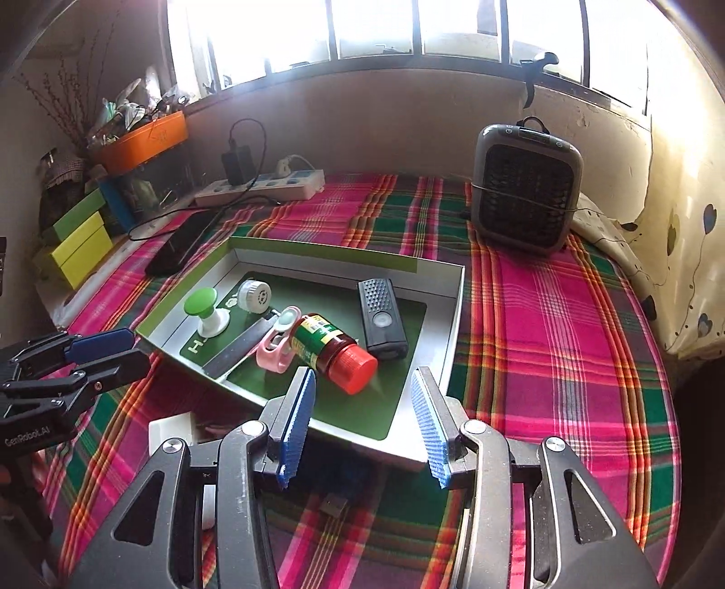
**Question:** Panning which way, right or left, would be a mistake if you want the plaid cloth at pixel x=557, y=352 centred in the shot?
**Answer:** left

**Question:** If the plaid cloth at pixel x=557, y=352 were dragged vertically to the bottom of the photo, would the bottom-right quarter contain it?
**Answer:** yes

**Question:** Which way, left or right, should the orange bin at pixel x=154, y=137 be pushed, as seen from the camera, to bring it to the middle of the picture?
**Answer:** right

